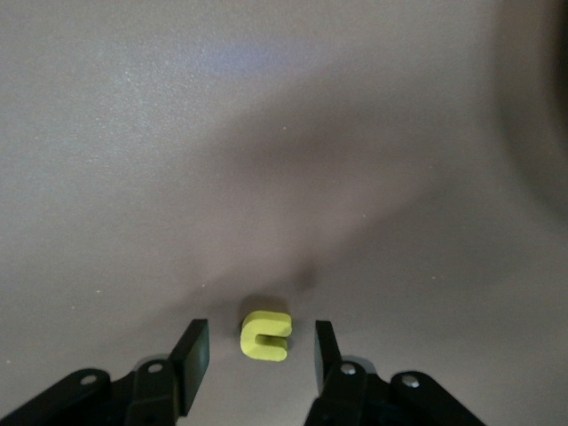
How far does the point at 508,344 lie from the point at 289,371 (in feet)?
0.388

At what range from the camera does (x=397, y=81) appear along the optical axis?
0.145 metres

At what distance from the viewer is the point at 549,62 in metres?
0.143

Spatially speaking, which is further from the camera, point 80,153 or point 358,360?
point 358,360

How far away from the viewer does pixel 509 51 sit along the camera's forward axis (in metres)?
0.142

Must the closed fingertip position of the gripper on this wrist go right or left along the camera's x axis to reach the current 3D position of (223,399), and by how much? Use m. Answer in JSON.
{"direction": "left", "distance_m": 0.023}

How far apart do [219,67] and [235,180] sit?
0.155 feet

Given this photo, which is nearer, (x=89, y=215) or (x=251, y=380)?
(x=89, y=215)

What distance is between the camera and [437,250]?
0.166m

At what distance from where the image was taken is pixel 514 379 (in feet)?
0.621

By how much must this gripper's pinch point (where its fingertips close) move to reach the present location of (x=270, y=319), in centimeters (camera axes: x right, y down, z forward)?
(0.3, -0.9, 0.2)

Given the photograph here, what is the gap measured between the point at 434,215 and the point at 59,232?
17.4cm

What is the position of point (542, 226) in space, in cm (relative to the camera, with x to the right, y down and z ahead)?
(12.4, 0.6, 16.5)

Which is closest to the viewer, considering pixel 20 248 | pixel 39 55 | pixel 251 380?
pixel 39 55

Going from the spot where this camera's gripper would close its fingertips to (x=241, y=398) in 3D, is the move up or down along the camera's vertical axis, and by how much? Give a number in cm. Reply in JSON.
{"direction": "down", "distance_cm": 4.1}

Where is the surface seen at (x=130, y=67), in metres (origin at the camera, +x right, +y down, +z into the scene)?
(-0.064, -0.060, 0.140)

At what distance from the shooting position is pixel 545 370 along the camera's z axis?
0.188 m

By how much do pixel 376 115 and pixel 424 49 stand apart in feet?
0.107

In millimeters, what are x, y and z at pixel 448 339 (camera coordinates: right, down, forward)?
(86, 66, 180)

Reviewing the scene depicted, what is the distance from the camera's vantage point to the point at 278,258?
0.539 feet

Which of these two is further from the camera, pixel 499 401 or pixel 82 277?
pixel 499 401

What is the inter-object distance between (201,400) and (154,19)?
185 mm

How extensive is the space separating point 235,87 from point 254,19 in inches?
1.08

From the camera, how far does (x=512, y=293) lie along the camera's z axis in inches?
6.87

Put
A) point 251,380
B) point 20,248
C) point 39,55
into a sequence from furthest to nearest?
1. point 251,380
2. point 20,248
3. point 39,55

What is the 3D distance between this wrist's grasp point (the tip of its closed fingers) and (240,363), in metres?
0.027

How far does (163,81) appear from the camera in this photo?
0.464ft
